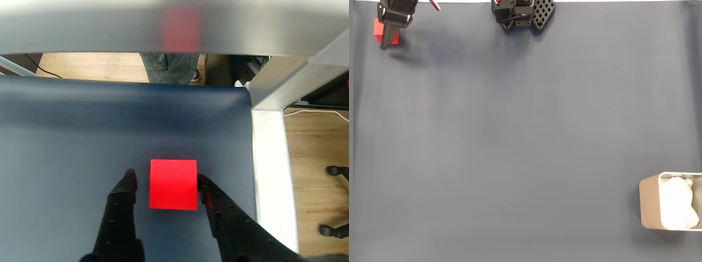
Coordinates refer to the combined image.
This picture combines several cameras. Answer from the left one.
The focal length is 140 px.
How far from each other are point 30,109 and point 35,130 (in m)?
0.025

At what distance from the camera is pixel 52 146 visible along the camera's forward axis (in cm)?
14.7

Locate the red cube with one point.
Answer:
(173, 183)

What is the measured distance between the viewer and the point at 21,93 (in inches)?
6.03

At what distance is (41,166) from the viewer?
143 millimetres

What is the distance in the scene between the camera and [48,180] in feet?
0.463

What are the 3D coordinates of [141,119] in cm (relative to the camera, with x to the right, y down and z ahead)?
(-3.6, -1.1, 15.4)

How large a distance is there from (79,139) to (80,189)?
0.052 m

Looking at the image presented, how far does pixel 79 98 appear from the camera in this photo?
0.507 feet

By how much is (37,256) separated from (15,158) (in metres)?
0.100

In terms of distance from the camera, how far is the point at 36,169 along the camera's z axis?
0.142m

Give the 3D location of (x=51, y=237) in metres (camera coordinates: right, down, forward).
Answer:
(-0.119, 0.103, 0.133)

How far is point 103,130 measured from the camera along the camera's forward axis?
5.95 inches

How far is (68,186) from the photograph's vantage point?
14.1cm

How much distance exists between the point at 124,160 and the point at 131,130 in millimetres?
32
